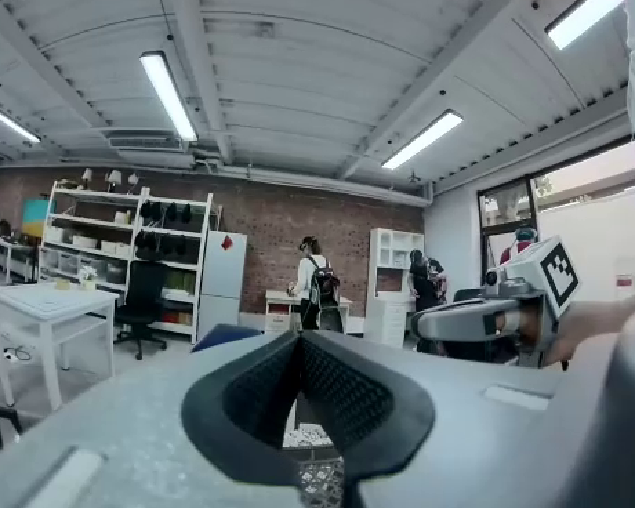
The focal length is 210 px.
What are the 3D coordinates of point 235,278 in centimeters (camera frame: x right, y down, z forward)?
(-106.2, 33.1, 258.4)

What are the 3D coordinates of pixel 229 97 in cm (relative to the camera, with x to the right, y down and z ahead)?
(-93.8, -170.5, 176.2)

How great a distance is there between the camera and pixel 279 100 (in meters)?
1.84

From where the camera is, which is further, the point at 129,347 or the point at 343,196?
the point at 343,196

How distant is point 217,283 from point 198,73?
2362 mm

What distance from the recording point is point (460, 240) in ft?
10.71

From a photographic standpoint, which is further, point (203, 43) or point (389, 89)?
point (389, 89)

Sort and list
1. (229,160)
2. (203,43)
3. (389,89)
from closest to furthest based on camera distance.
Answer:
(203,43) < (389,89) < (229,160)

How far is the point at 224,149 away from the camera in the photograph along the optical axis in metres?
2.58

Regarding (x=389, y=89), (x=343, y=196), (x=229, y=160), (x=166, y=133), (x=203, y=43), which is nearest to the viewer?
(x=203, y=43)

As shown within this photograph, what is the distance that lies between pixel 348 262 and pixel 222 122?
292.5cm

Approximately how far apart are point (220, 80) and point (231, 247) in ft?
6.48

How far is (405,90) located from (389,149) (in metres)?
1.13

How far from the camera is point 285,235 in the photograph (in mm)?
3400

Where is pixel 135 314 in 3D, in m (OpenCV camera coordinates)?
(-1.961, 0.726, 1.785)

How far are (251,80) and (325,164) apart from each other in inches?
77.63

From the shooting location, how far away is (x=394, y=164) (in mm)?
2463

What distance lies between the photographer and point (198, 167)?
2925mm

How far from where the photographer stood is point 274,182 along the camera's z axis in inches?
126.23

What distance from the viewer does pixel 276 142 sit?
270.3cm

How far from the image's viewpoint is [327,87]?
1.66 meters

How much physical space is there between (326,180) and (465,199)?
8.002 feet

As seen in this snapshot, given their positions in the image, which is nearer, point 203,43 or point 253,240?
point 203,43
